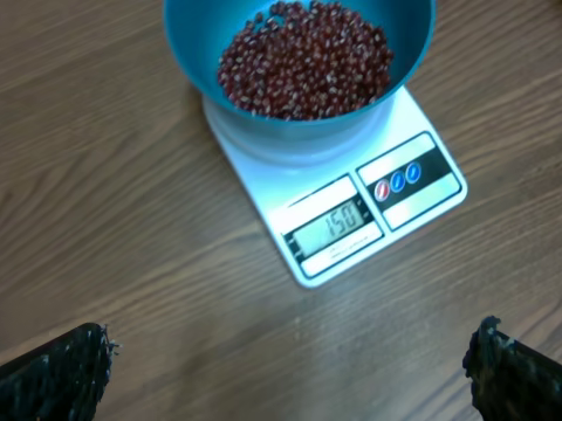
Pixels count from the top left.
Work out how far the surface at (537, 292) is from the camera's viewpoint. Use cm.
28.4 centimeters
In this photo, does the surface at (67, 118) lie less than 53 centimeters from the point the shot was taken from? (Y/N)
Y
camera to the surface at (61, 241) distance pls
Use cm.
31.0 centimeters
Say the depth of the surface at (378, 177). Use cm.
29.0 centimeters
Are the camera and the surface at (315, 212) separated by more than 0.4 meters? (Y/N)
N
